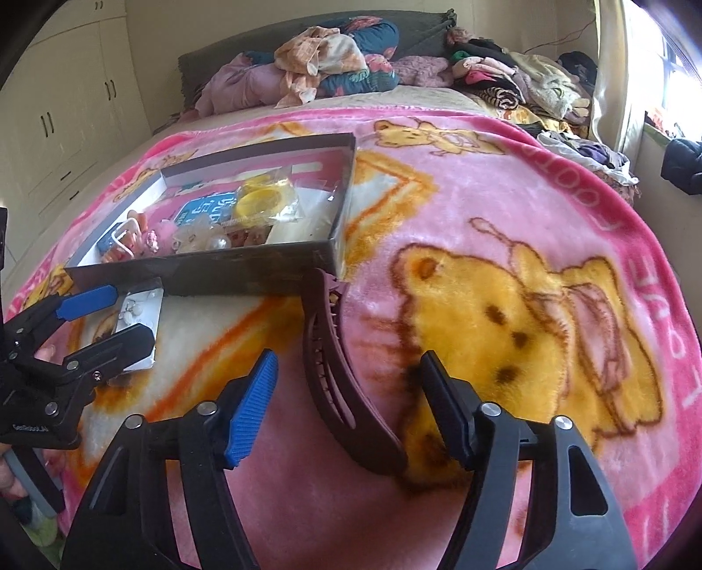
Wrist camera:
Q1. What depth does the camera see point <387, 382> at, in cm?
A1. 11.7 centimeters

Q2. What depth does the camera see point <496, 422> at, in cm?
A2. 6.0 centimeters

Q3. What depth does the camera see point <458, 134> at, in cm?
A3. 39.3 centimeters

